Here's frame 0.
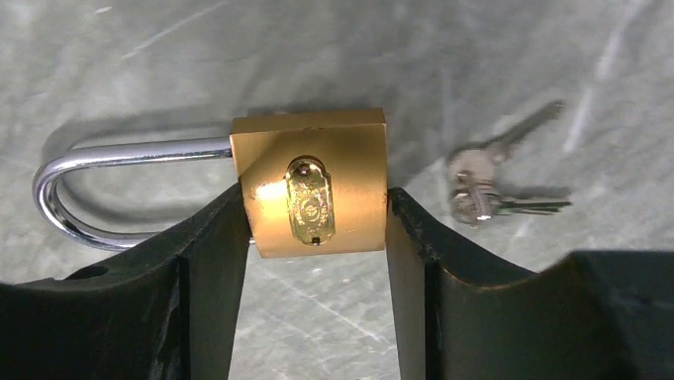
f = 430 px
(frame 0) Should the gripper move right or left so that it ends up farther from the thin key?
left

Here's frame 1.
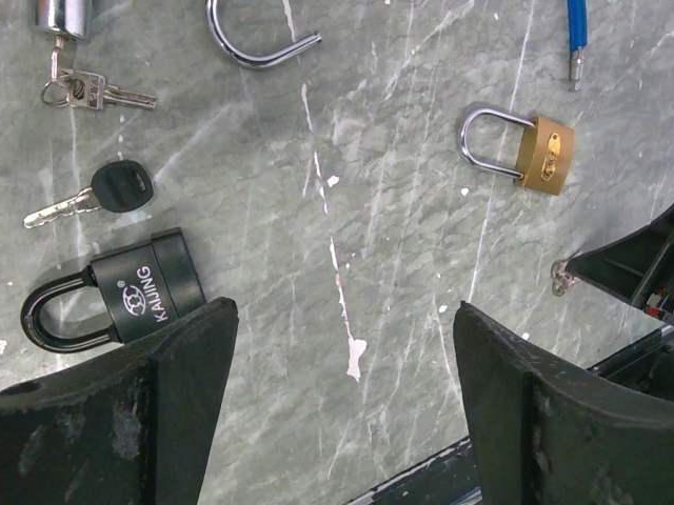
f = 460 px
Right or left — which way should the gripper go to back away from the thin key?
right

